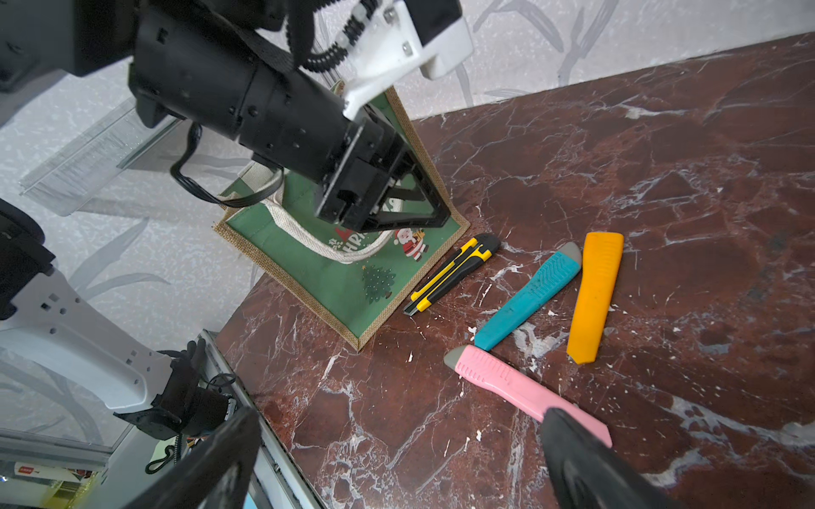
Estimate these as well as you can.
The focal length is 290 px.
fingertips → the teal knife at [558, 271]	0.29 m
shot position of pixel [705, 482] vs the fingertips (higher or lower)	lower
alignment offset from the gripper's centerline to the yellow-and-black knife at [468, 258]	right by 0.09 m, down by 0.09 m
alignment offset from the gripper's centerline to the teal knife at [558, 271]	right by 0.18 m, down by 0.07 m
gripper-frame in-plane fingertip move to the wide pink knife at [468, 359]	right by 0.08 m, down by 0.15 m
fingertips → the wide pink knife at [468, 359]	0.24 m
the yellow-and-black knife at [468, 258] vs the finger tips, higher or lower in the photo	higher
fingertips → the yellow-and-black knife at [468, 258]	0.32 m
